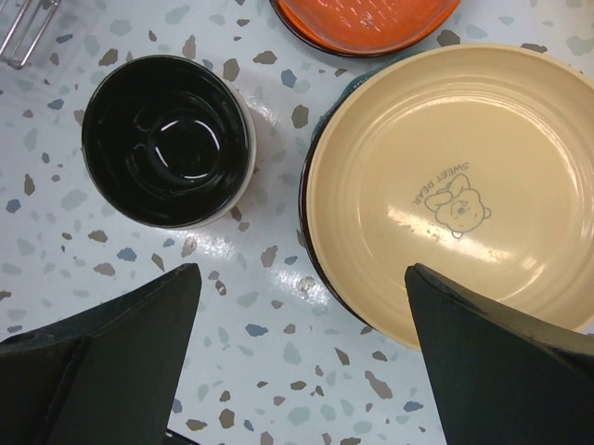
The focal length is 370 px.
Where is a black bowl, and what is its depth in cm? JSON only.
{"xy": [170, 143], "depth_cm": 28.2}
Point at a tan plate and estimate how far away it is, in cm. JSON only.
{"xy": [452, 164], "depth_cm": 24.8}
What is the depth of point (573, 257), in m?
0.232
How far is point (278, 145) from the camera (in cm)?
30.4
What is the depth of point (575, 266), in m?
0.230
